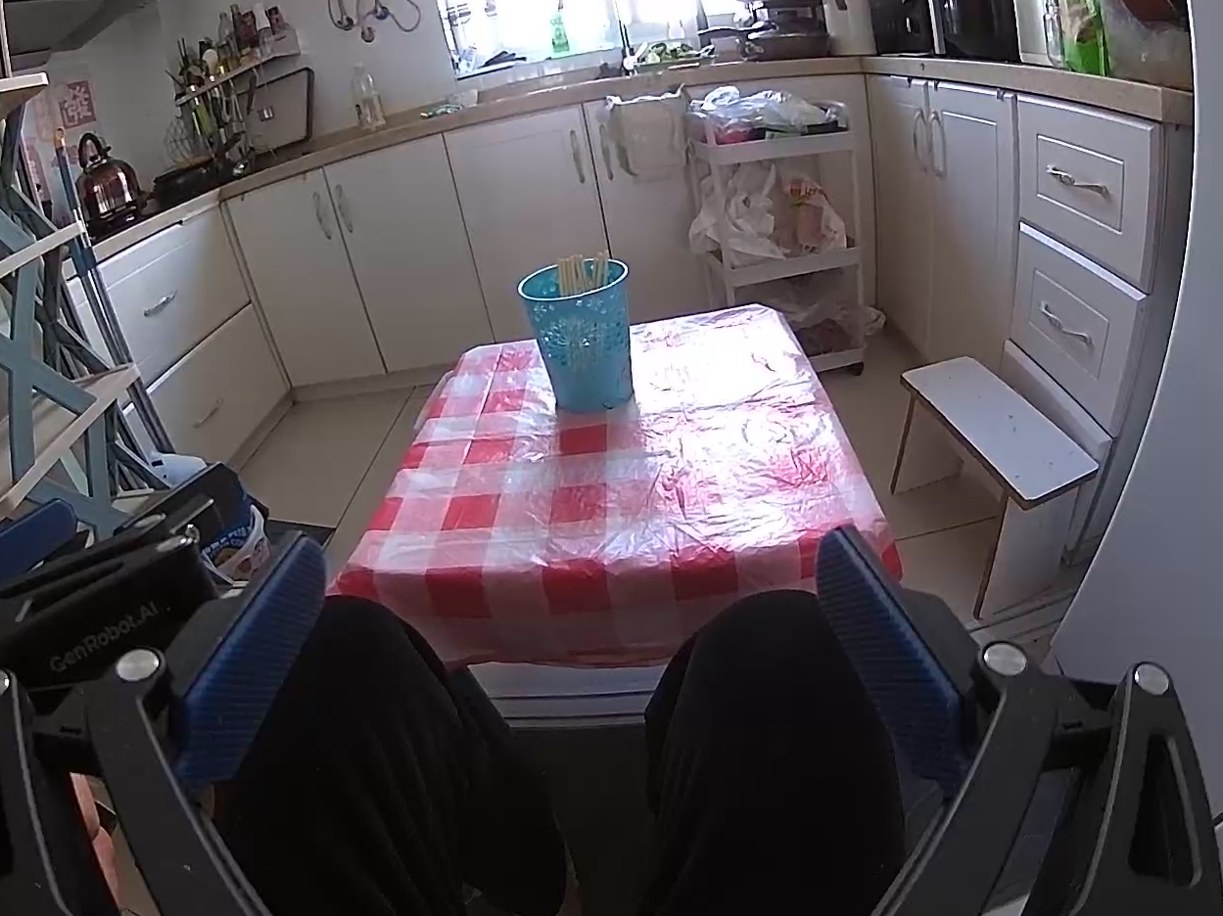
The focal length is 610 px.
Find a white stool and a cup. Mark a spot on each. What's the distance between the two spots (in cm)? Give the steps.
White stool: at (999, 444), depth ≈ 73.1 cm
Cup: at (580, 337), depth ≈ 68.1 cm
Offset in the image plane ≈ 64.7 cm
Depth offset = 73.1 − 68.1 = 5.0 cm
Distance = √(offset in the image plane² + depth offset²) = √(64.7² + 5.0²) = 64.9 cm
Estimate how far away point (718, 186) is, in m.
1.224
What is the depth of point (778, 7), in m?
1.416
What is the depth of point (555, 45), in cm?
181.9
